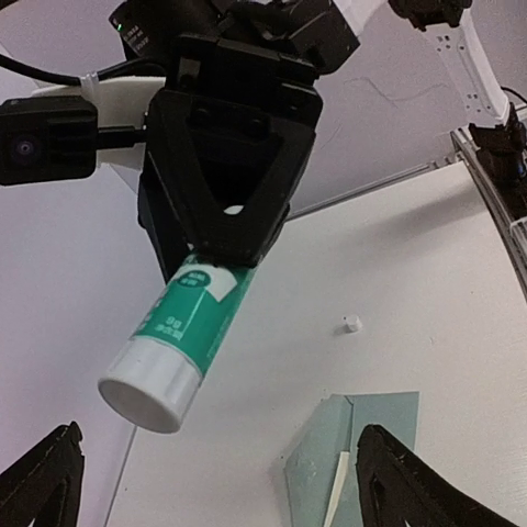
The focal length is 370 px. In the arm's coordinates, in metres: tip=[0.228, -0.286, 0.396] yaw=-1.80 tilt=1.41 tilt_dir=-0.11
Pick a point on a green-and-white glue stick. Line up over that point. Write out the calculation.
Green-and-white glue stick: at (153, 379)
Spot straight below the gripper: (221, 450)
Error right in the picture ≈ 0.010 m (measured parallel to the ground, though from here the point appears left of the landing spot)
Error up in the picture ≈ -0.001 m
Picture right, in the arm's axes = (cos(yaw), sin(yaw)) = (cos(-1.80), sin(-1.80)) = (-0.227, -0.974)
Picture up, in the arm's axes = (-sin(yaw), cos(yaw)) = (0.974, -0.227)
Move = error right · picture right + error up · picture up = 0.010 · (-0.227, -0.974) + (-0.001) · (0.974, -0.227) = (-0.003, -0.010) m
Target = tip + move = (0.228, -0.286) + (-0.003, -0.010) = (0.225, -0.296) m
Distance to move = √((-0.003)² + (-0.010)²) = 0.010 m
Already lined up (within 0.02 m)? 0.010 < 0.02, so yes
